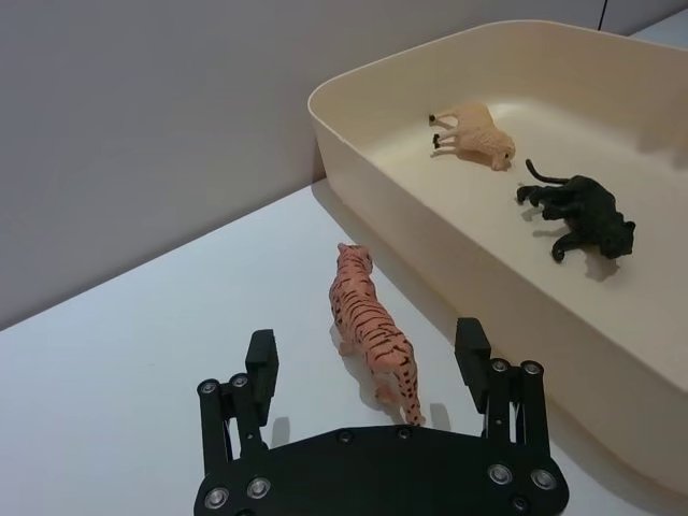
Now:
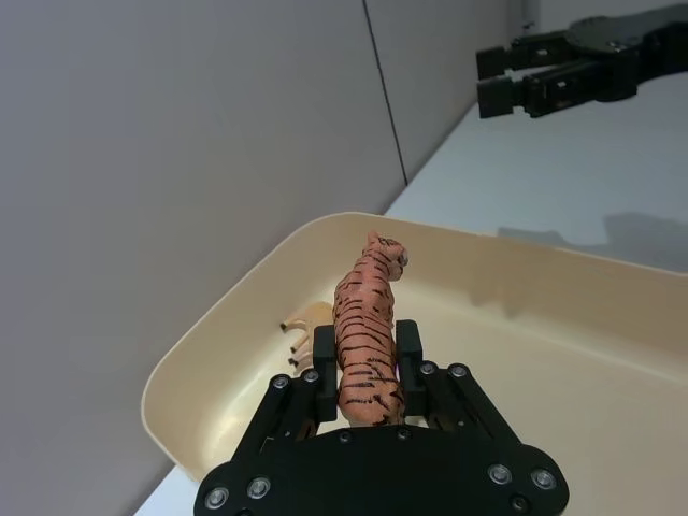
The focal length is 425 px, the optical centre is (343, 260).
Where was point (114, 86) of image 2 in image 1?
out of view
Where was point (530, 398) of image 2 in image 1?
[678, 241]
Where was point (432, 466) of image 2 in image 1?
on the gripper
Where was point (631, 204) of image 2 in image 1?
out of view
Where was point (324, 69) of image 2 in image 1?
out of view
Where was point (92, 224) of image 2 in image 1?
out of view
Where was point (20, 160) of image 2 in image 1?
out of view
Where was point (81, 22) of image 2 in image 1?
out of view
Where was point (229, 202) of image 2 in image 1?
out of view
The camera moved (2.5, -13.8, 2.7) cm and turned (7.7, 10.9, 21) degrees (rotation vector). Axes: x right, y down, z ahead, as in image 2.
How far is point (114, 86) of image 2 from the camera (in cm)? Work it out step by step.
In image 1: out of view, so can't triangulate
Estimated depth ≈ 23.6 cm
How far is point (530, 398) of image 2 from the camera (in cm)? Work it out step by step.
In image 1: (678, 241)
Lens distortion: small
Corrected for the turn = (678, 241) rotated by (-7.7, -10.9, -21) degrees = (546, 205)
Shift in y = 205 - 398 = -193 px
Pixels from centre = 205 - 260 = -55 px
Depth = (focal length · move down - pixels from centre · move ahead) / shift = (425 · (-13.8) - (-55) · 2.7) / (-193) = (-5865 - (-148.5)) / (-193) = -5716.5 / (-193) = 29.6 cm
